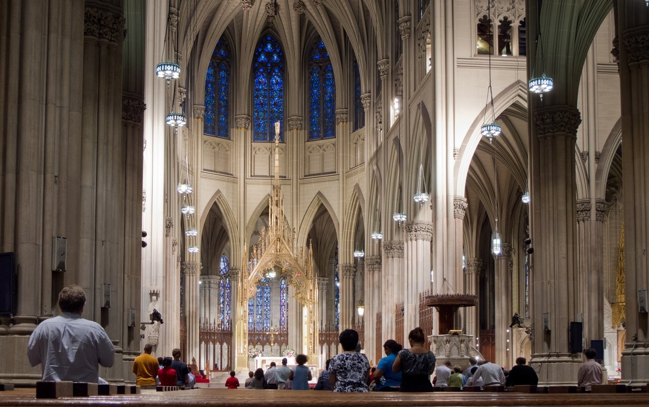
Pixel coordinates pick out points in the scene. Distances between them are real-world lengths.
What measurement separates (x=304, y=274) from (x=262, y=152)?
9530 mm

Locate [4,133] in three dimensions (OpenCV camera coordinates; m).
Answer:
(-3.60, -0.79, 10.30)

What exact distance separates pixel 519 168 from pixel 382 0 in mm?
10297

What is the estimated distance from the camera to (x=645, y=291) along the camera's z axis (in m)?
14.8

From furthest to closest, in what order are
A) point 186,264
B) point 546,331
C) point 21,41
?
point 186,264 → point 546,331 → point 21,41

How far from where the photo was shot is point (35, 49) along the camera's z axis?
34.8 ft

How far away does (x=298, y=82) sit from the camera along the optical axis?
48375 millimetres

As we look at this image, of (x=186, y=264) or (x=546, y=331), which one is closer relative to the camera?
(x=546, y=331)

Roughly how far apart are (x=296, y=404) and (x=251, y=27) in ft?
146

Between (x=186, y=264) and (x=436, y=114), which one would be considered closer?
(x=436, y=114)

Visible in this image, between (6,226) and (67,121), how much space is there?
154 centimetres

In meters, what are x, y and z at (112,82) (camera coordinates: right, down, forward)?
(-3.38, -1.93, 14.63)

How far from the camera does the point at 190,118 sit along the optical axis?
148 ft

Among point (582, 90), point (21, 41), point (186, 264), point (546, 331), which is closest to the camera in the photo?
point (21, 41)

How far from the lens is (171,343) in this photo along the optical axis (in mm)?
34375

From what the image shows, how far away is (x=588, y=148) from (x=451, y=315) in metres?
6.86

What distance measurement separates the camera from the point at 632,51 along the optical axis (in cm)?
1546

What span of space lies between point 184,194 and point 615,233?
18222 millimetres

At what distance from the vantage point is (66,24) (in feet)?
36.4

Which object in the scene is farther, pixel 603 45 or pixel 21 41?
pixel 603 45

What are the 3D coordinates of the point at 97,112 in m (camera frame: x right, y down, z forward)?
(-3.50, -1.41, 14.15)

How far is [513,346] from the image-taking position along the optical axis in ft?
127

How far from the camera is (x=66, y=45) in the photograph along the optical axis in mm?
11047
